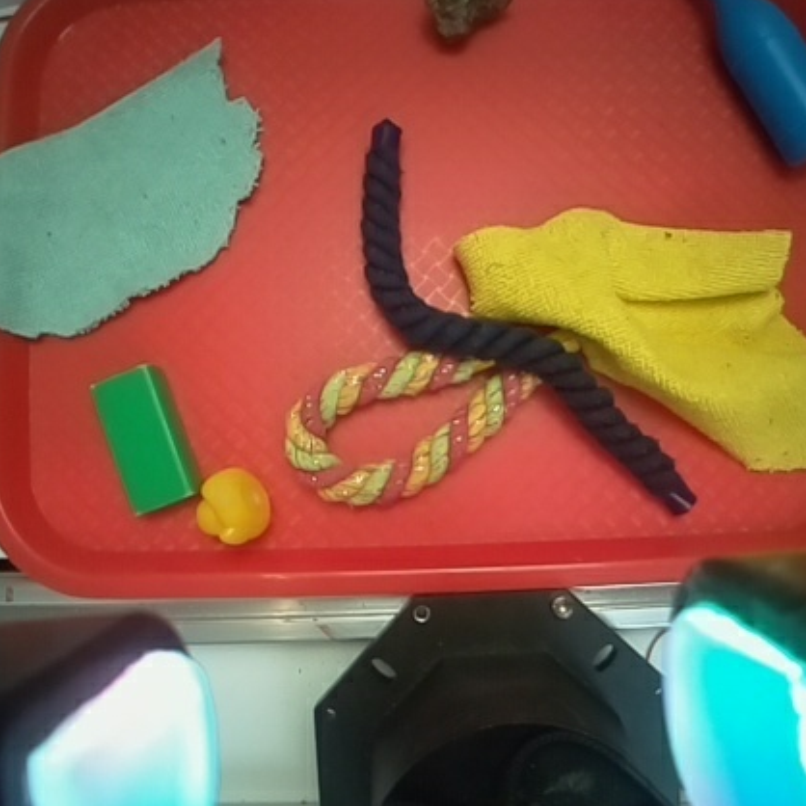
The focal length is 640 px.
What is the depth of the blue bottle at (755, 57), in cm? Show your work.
True span ≈ 3.7 cm
Edges: (729, 74), (797, 31)
Span in pixels = √((797 − 729)² + (74 − 31)²) = 80 px
Depth = focal length × true span ÷ span in pixels = 640 × 3.7 ÷ 80 = 29.6 cm
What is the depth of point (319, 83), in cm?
31.1
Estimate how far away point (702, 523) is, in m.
0.30
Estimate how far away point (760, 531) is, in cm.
30.5
